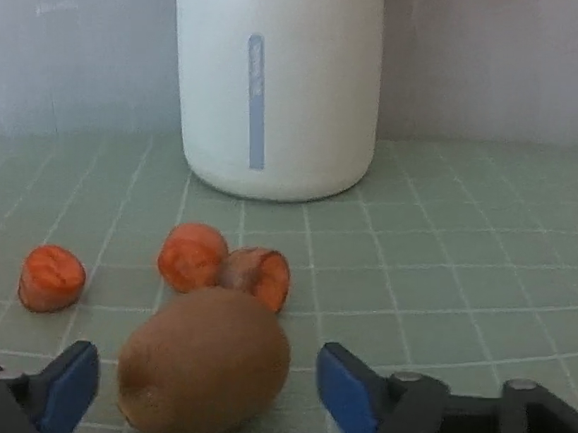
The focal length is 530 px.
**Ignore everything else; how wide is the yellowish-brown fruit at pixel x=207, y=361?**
5.8 cm.

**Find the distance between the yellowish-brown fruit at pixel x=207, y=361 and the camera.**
15.8 cm.

